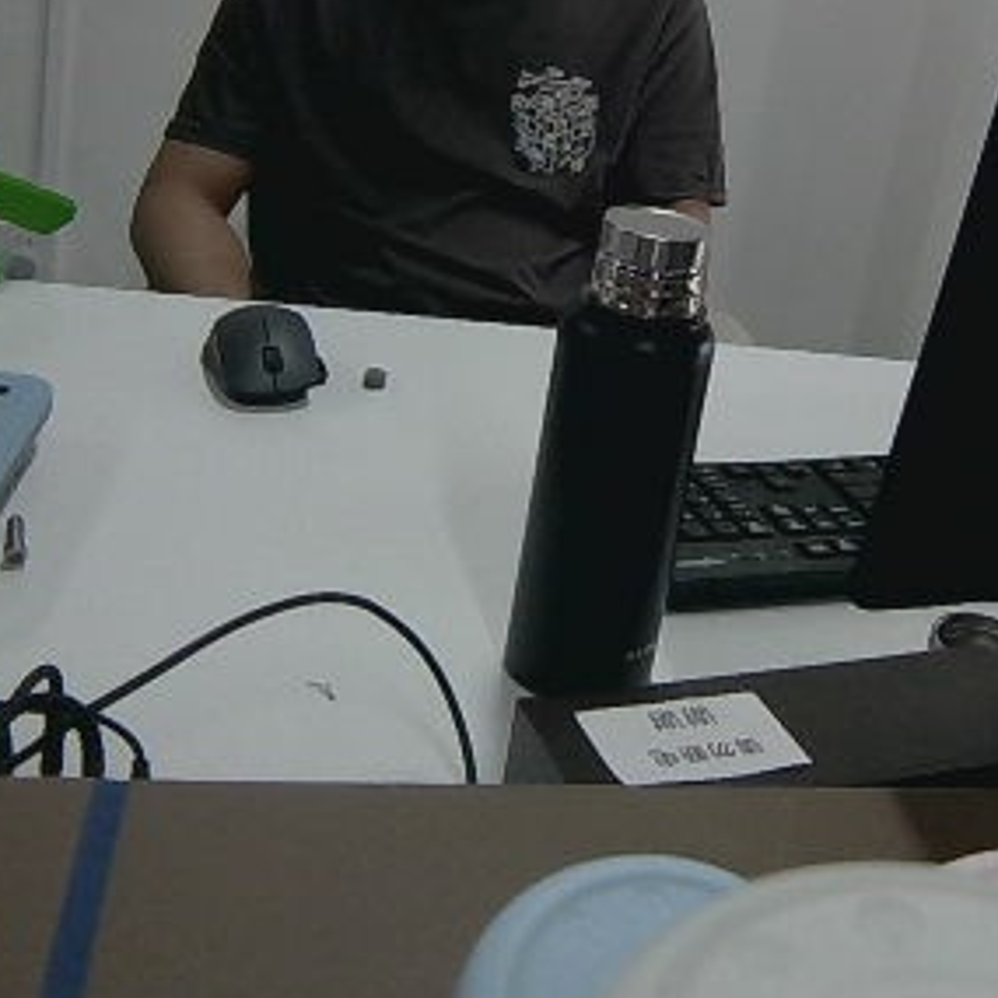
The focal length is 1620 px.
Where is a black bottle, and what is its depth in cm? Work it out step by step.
Location: (635, 348)
Endpoints: (539, 440), (684, 465)
Size in pixels = sqrt((684 - 539)**2 + (465 - 440)**2) = 147 px
Actual size ~ 6.5 cm
Depth = focal length * actual size / size in pixels = 1620 * 6.5 / 147 = 71.6 cm
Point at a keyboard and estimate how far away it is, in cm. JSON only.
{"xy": [768, 527], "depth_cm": 91.6}
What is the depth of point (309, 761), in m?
0.67
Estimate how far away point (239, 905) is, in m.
0.44
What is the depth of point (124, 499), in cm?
85.0
